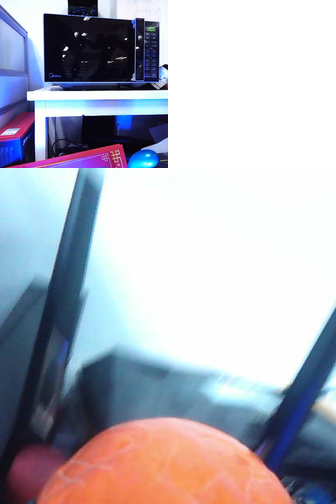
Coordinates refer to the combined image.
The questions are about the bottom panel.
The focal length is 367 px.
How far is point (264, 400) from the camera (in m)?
0.380
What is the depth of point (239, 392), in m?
0.378
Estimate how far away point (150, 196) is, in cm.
40.5
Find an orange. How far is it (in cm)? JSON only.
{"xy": [161, 493], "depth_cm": 7.8}
